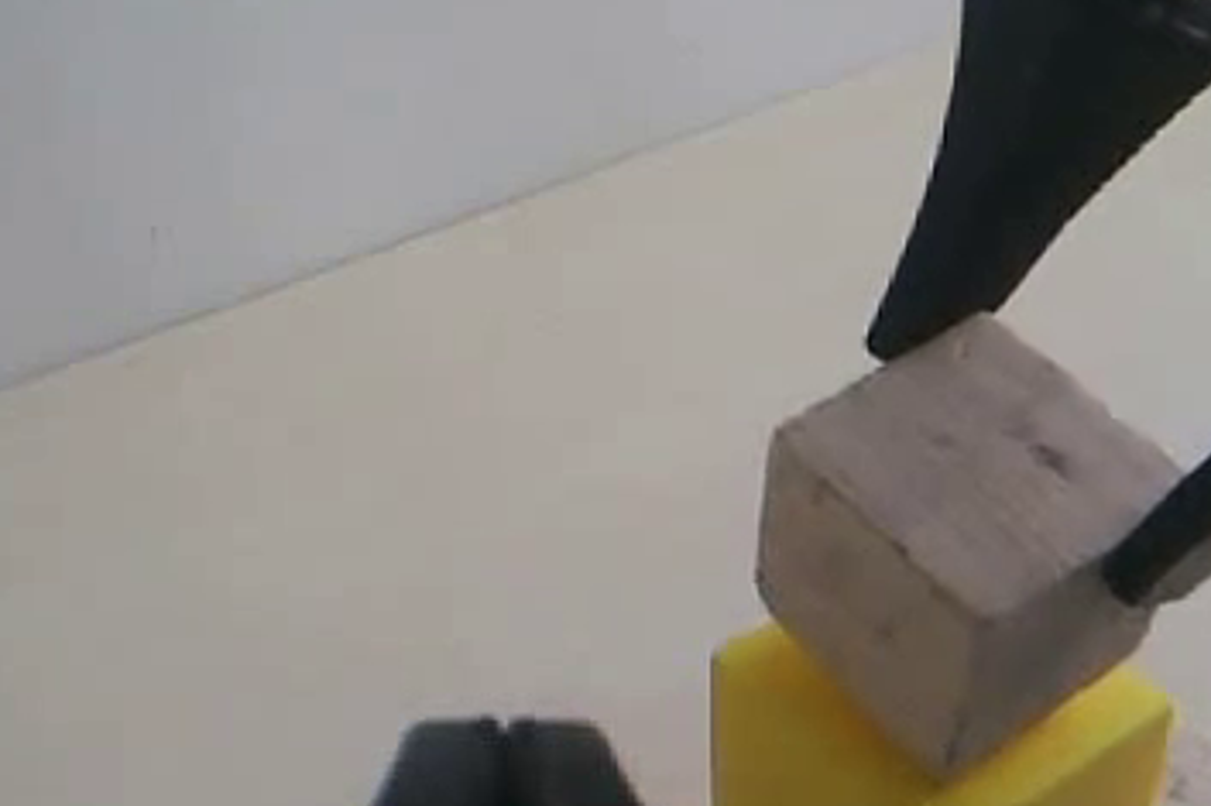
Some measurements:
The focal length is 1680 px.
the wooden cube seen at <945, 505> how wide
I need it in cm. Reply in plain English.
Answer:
6.6 cm or so.
